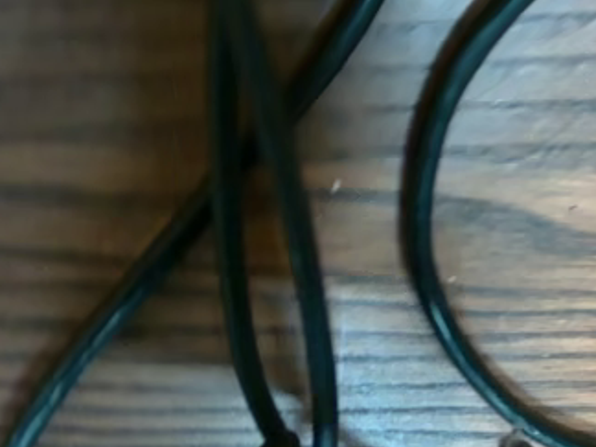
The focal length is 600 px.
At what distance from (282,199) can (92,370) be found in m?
0.04

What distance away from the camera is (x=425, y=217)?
3.82 inches

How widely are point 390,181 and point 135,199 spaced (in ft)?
0.13

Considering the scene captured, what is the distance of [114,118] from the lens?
3.71 inches

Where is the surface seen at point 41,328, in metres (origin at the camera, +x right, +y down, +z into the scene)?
(-0.041, 0.017, 0.104)

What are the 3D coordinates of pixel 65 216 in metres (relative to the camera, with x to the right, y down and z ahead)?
(-0.035, -0.001, 0.099)

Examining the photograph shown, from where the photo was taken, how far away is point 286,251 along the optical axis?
0.10 m

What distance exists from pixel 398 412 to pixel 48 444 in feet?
0.20

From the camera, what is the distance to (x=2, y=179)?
0.10 metres

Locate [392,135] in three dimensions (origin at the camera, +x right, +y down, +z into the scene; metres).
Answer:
(0.015, -0.014, 0.094)

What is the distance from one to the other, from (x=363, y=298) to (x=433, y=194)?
2.2cm

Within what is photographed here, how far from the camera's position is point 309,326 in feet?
0.34

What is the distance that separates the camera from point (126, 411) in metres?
0.11

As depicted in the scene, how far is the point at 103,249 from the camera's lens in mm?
100

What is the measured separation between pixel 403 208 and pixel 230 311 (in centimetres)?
3.3

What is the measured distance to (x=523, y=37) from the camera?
0.09 meters

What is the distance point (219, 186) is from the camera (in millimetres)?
95

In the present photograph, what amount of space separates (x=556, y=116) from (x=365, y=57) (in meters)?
0.03
